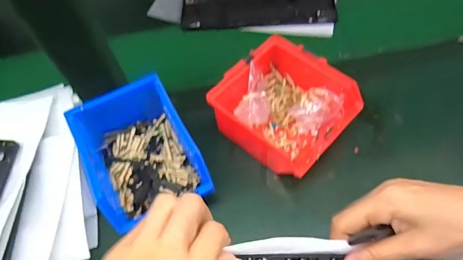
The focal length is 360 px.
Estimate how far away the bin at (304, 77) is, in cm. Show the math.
Opposite edges: (237, 62), (331, 145)
Actual size ≈ 14.3 cm
Apparent size = sqrt((331 - 237)^2 + (145 - 62)^2) = 125 px
Depth = focal length * actual size / apparent size = 360 * 14.3 / 125 = 41.2 cm
